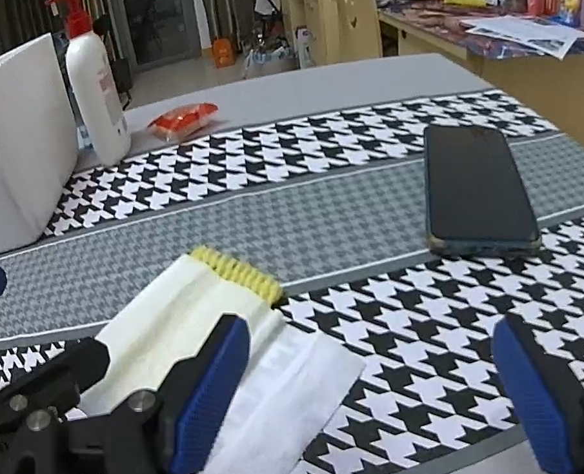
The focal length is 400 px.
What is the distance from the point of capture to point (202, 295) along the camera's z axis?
0.729 ft

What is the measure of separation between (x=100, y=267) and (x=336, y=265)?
181 millimetres

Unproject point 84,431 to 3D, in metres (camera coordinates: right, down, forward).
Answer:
(-0.050, 0.044, 0.074)

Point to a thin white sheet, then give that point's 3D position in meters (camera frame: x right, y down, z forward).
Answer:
(279, 422), at (-0.009, 0.087, 0.172)

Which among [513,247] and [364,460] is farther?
[513,247]

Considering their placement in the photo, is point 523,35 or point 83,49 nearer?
point 83,49

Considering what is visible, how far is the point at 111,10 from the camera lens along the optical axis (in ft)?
10.223

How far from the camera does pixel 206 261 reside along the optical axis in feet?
0.802

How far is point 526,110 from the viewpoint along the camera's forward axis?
371 mm

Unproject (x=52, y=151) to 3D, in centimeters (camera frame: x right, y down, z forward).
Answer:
(-26.4, -8.5, 36.5)

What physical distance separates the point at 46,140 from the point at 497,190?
42.8 cm

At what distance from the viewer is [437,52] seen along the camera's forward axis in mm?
712

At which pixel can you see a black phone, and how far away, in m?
[476, 189], 0.259 m

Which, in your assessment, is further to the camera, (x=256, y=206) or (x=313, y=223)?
(x=256, y=206)

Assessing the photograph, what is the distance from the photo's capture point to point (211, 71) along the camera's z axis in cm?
313.6

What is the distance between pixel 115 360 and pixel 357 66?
497 mm

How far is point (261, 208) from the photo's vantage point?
0.997 feet

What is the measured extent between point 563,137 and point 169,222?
379mm

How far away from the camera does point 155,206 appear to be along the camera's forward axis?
332mm
